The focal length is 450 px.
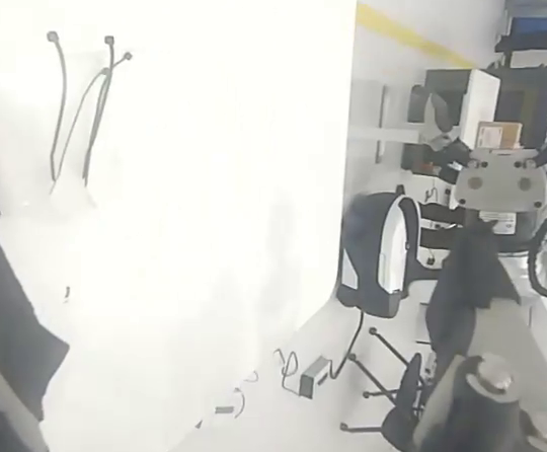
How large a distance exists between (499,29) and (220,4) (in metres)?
5.71

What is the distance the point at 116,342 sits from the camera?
0.36 metres

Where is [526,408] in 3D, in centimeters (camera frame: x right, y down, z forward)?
(4.4, 3.2, 8.6)

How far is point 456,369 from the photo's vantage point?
8.6 centimetres

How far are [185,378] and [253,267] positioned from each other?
0.15m

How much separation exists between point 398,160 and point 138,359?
10.080 ft

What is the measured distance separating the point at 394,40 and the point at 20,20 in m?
2.96

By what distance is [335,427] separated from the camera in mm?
3160

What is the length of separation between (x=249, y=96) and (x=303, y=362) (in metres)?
2.27

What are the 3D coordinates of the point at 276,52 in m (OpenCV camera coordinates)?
(-0.001, -0.193, 0.495)

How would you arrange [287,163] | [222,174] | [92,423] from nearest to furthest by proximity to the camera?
1. [92,423]
2. [222,174]
3. [287,163]

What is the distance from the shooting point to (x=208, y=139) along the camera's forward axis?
0.42 metres

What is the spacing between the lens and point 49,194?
0.28m

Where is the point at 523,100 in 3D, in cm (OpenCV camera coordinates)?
(151.5, -78.2, 293.4)

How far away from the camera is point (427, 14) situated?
331.7 cm

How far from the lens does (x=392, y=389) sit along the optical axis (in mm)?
3729

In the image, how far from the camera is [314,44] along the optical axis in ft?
1.86

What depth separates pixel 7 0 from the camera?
240 millimetres

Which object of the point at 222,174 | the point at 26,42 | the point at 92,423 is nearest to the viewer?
the point at 26,42

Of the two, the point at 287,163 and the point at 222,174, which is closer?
the point at 222,174

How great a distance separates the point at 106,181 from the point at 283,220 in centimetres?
29.1

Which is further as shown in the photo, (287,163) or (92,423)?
(287,163)
